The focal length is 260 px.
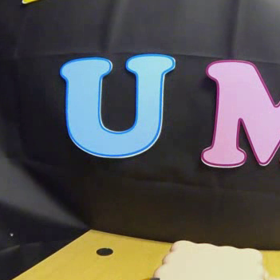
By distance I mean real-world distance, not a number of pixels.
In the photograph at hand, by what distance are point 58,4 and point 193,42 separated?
50.6 cm

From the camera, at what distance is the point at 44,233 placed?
33.34 inches

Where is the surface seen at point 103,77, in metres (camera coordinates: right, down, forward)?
(-0.106, -0.187, 0.670)

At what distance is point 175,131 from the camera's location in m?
0.64

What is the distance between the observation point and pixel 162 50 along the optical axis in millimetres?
619

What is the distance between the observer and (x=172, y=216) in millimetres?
705

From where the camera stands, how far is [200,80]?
599 millimetres

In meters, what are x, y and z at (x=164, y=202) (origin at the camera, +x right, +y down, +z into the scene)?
(0.065, 0.198, 0.700)

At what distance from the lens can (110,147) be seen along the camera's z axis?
69.1 cm

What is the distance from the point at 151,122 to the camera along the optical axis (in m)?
0.64

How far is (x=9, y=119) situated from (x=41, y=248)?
20.31 inches

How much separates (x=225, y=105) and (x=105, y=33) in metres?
0.40

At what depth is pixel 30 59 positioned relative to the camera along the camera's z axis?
2.481 feet

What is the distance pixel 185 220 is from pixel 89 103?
461 millimetres

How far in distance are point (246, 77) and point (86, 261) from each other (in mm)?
727

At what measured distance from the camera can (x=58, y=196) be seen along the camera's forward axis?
85.0cm

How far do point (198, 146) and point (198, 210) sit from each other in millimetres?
211

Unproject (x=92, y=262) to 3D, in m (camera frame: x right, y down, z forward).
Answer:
(-0.168, 0.394, 0.674)
